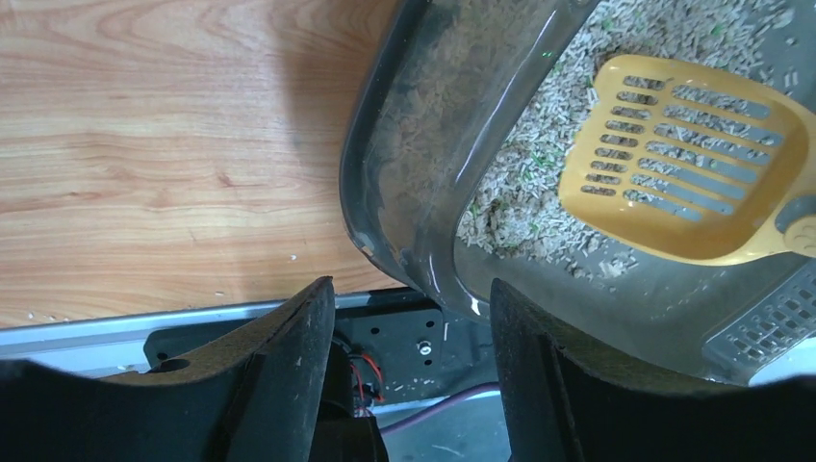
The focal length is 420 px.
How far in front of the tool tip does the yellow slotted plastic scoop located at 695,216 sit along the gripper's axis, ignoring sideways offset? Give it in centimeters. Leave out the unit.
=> 8
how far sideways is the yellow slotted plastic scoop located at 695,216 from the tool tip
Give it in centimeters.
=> right 17
